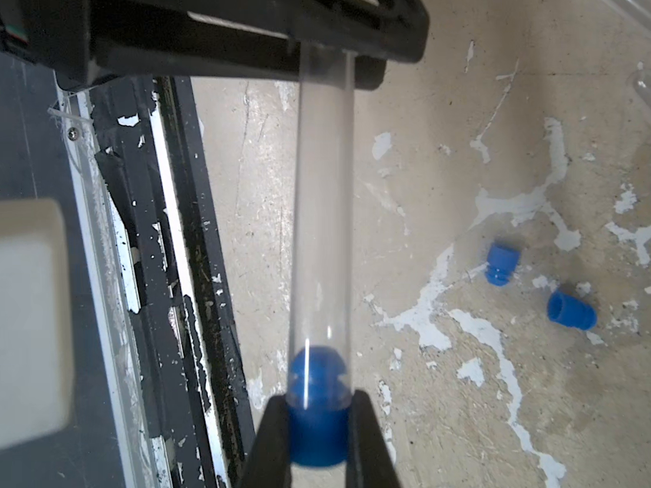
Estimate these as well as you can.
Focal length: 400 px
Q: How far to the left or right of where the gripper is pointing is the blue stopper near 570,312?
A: 0.140 m to the right to line up with the blue stopper near 570,312.
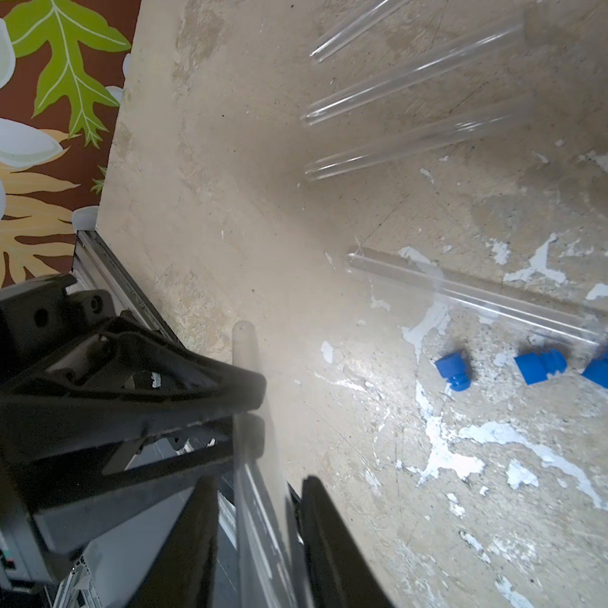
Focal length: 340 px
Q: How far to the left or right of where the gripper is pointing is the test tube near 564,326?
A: 0.169 m to the right to line up with the test tube near 564,326.
